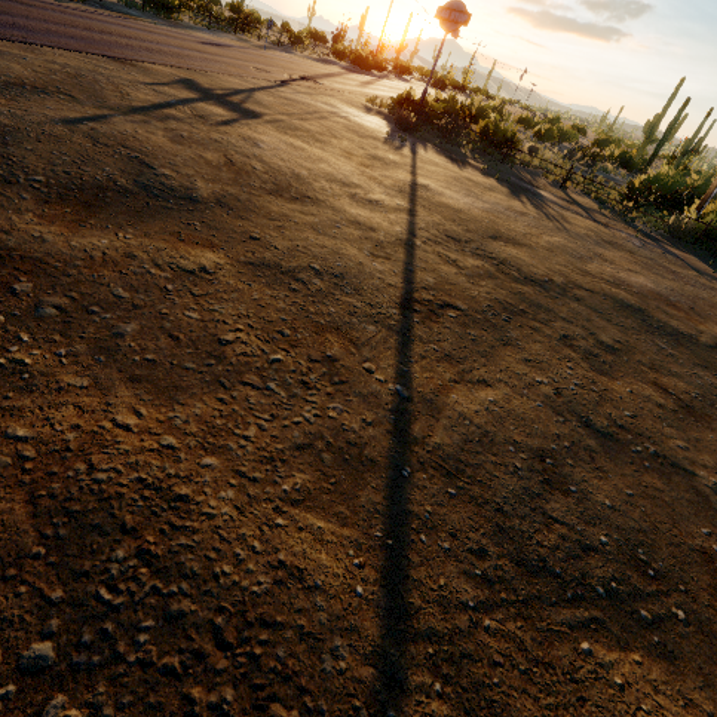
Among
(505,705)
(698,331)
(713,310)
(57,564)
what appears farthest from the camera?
(713,310)

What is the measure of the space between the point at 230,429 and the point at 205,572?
99 cm

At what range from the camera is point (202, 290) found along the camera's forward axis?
4.49m

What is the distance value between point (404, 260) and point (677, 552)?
14.4 ft

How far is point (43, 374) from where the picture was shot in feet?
10.2

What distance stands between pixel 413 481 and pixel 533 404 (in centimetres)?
190

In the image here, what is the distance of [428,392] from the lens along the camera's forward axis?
14.5ft

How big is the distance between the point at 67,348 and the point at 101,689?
2209 mm

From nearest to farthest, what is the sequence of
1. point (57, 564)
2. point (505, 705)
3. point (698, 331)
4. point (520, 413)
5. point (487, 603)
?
point (57, 564) → point (505, 705) → point (487, 603) → point (520, 413) → point (698, 331)

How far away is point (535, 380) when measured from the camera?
521cm

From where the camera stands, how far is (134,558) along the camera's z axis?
7.93 feet

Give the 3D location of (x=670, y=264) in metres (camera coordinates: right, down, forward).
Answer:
(8.31, -2.56, 12.86)

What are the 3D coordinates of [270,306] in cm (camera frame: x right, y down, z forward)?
(-88, -53, 467)

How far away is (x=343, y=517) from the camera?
10.1ft

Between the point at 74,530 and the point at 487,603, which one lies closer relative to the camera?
the point at 74,530

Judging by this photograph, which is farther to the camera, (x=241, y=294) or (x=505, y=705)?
(x=241, y=294)

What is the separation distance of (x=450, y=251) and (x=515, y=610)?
5.68 m

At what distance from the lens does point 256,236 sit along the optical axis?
5.75 m

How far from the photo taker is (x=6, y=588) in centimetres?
215

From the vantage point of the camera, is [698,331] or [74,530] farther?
[698,331]

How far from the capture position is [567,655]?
2.89 metres

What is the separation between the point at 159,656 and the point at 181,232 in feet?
14.1

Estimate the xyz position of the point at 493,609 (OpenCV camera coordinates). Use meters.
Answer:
(0.78, 1.44, 2.96)
